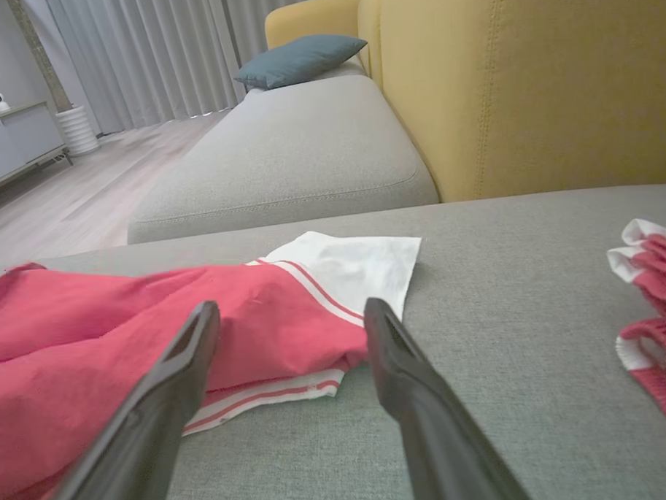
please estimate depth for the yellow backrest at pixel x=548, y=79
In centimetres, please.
Approximately 44.4 centimeters.
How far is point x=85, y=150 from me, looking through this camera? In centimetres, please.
Approximately 298.5 centimeters.
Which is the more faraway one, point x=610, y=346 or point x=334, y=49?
Point x=334, y=49.
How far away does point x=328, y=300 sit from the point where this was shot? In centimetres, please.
Approximately 23.6 centimeters.
